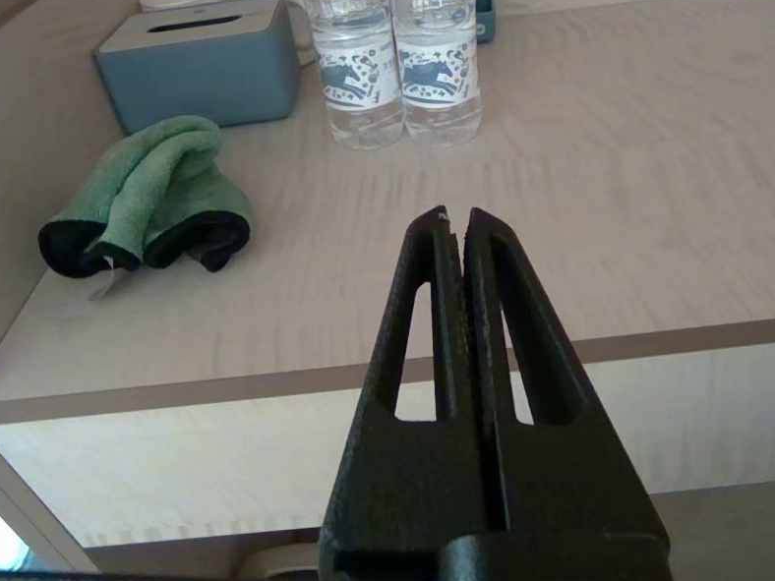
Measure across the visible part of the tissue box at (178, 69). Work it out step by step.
True size: about 17.1 cm
Edges: (103, 80), (295, 54)
Size in pixels = sqrt((295 - 103)^2 + (80 - 54)^2) = 194 px
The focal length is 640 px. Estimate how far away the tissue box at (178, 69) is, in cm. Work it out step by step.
Distance = focal length * true size / size in pixels = 640 * 17.1 / 194 = 56.4 cm
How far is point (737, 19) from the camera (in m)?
0.680
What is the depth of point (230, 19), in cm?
60.1
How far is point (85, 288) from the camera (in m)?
0.445
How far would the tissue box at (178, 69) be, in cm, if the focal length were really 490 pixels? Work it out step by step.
Distance = focal length * true size / size in pixels = 490 * 17.1 / 194 = 43.2 cm
